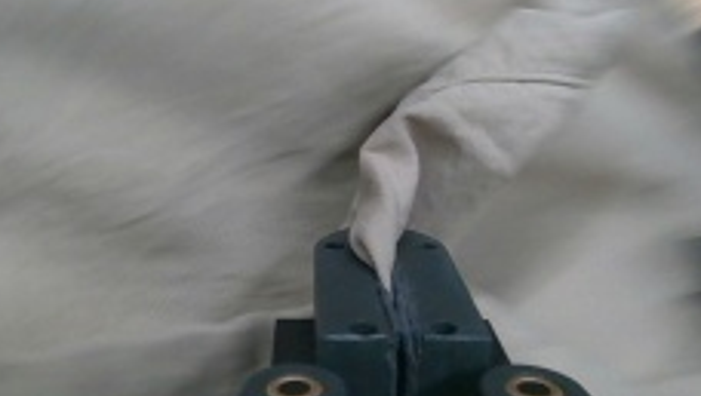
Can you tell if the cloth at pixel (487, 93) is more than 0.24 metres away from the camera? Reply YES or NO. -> NO
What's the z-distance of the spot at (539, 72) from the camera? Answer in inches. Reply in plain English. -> The distance from the camera to the spot at (539, 72) is 5.3 inches.
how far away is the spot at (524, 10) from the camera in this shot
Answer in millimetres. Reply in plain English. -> The spot at (524, 10) lies at roughly 151 millimetres from the camera.
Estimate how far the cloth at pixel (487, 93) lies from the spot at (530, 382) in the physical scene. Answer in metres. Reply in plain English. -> A string stretched from the spot at (530, 382) to the cloth at pixel (487, 93) would measure 0.067 metres.
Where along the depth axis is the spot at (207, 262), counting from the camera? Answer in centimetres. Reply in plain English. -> The spot at (207, 262) lies at roughly 10.7 centimetres from the camera.
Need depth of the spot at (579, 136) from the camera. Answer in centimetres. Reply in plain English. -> From the viewpoint of this photo, the spot at (579, 136) is 14.1 centimetres away.
